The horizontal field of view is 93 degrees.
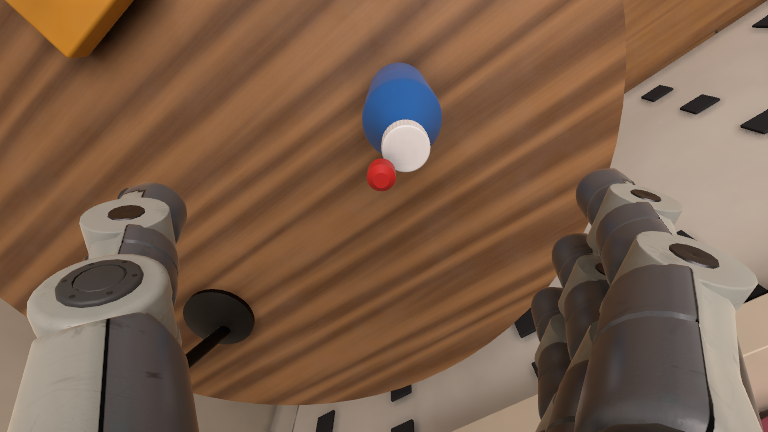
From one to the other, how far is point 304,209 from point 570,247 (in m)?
0.399

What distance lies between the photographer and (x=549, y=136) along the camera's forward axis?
1.485 feet

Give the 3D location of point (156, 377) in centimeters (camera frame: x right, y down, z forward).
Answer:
(-4.6, 3.3, 7.4)

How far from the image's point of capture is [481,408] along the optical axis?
686 millimetres

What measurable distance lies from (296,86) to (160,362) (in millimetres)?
400

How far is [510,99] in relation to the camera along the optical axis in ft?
1.419

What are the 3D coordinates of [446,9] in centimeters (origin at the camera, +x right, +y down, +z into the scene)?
(6.7, -22.1, 39.0)

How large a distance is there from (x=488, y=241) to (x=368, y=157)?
0.212 metres

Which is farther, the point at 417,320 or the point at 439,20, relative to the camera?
the point at 417,320

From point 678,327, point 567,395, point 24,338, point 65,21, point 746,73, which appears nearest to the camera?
point 678,327

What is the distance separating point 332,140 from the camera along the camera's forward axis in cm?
45.8

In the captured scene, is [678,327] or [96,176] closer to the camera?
[678,327]

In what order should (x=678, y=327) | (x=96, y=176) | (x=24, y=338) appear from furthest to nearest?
1. (x=24, y=338)
2. (x=96, y=176)
3. (x=678, y=327)

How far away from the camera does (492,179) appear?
18.90 inches

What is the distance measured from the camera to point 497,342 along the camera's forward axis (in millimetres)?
772

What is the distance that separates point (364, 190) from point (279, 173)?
11.4 centimetres

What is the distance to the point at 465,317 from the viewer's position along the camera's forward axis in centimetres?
59.2

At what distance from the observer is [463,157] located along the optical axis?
1.531ft

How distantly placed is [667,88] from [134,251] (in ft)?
4.283

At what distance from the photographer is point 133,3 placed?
39.1 cm

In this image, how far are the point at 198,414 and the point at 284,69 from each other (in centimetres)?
131.8

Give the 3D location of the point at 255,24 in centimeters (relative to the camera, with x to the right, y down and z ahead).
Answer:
(-14.1, -21.0, 39.9)

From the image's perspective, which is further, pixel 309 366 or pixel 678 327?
pixel 309 366
